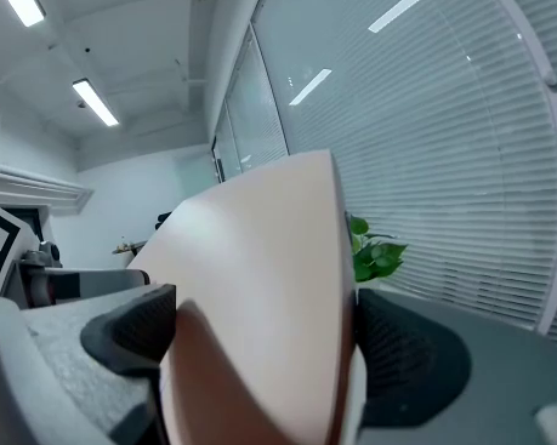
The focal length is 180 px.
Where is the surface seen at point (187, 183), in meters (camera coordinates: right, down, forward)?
(-1.994, -0.824, 3.675)

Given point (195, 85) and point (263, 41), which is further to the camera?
point (195, 85)

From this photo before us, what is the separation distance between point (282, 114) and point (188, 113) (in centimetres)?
384.5

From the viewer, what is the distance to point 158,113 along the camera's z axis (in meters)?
3.239

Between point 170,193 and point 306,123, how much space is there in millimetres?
3664

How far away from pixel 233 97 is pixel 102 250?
13.262 ft

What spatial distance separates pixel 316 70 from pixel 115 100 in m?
3.878

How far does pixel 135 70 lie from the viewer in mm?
1805

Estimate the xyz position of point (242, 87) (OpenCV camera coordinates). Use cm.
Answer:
(-32.7, -124.6, 141.3)

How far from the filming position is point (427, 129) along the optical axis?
1.290ft

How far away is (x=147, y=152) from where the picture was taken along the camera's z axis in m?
3.266

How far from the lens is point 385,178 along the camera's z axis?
575 millimetres

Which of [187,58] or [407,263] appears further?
[187,58]

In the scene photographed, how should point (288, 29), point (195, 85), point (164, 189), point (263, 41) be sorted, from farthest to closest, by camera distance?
point (164, 189)
point (195, 85)
point (263, 41)
point (288, 29)

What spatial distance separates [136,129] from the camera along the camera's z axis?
3108 mm

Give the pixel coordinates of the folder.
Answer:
[263, 266]

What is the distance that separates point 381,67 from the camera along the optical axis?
16.51 inches

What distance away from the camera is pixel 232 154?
7.455 ft
